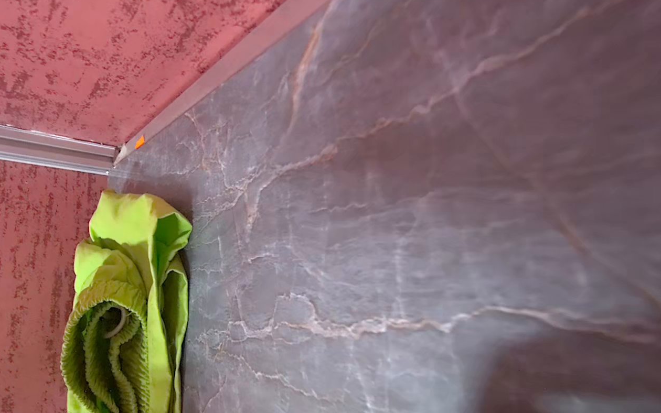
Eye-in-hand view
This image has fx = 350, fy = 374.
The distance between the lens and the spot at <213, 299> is 22.2 cm.
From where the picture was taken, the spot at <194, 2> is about 21.7 cm away.
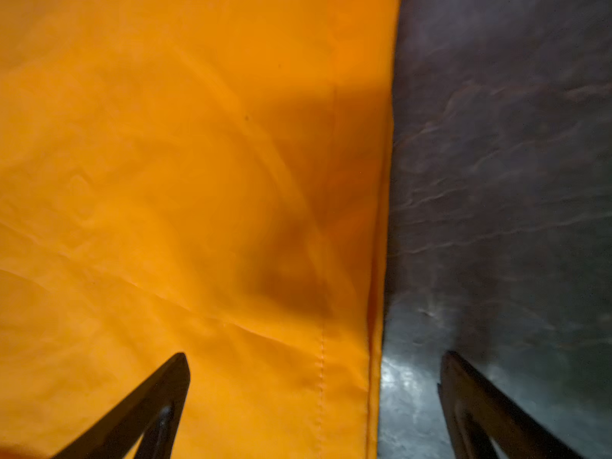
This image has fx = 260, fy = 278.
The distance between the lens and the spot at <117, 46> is 12.7 cm.
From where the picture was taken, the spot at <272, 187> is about 11.5 cm away.
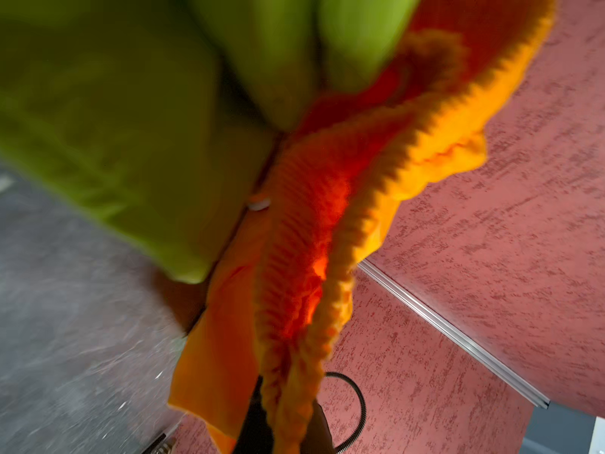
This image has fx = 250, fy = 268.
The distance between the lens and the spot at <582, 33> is 27.4 cm.
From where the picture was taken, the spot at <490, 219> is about 50.0 cm away.
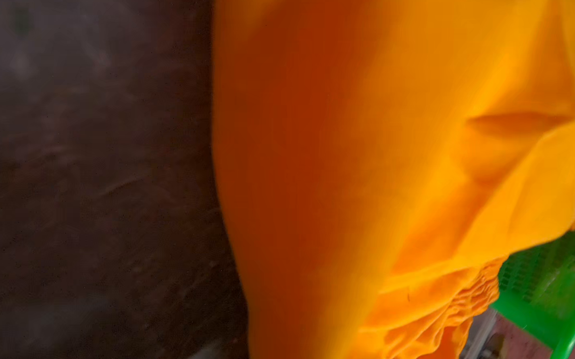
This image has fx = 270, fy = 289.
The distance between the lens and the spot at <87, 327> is 6.4 cm.
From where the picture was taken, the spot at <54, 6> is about 4.7 cm away.
